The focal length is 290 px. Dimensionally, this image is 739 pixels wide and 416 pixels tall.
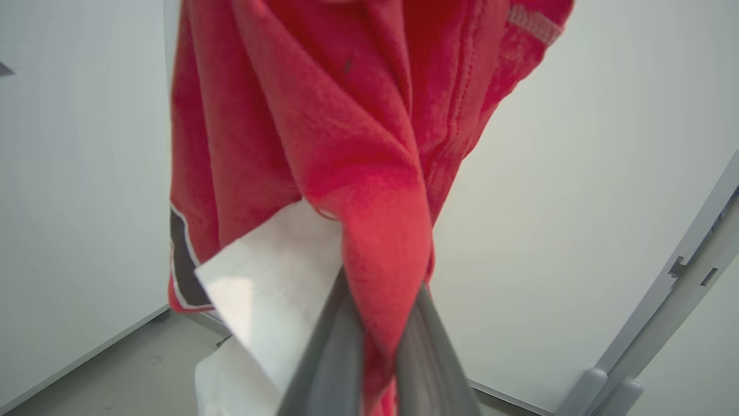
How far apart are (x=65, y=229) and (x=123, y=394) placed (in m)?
0.361

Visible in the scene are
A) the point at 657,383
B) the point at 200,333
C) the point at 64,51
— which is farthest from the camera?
the point at 200,333

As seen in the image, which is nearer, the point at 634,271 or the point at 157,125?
the point at 634,271

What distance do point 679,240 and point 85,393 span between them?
112.8 centimetres

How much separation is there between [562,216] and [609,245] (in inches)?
3.59

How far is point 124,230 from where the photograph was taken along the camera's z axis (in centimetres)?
53.1

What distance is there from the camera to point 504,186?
502mm

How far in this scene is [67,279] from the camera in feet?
1.510

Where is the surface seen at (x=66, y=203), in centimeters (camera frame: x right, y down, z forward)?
(-48.4, -0.6, 42.8)

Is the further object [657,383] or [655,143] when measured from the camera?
[657,383]

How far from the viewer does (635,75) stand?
391 mm

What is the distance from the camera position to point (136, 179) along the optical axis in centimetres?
52.2

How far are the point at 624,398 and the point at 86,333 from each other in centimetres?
105.5

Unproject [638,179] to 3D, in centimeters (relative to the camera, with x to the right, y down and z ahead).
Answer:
(42.6, -4.4, 43.2)

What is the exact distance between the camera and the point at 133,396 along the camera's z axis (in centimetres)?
54.5

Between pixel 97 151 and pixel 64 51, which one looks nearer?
pixel 64 51

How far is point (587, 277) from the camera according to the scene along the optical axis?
500mm

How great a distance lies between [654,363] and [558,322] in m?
0.187

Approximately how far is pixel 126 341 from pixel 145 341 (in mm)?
40

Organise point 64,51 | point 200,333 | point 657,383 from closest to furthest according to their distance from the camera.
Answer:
point 64,51 → point 657,383 → point 200,333

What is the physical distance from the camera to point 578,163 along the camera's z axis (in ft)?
1.486

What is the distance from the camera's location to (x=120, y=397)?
538 mm

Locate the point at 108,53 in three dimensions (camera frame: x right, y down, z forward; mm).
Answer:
(-409, -243, 421)
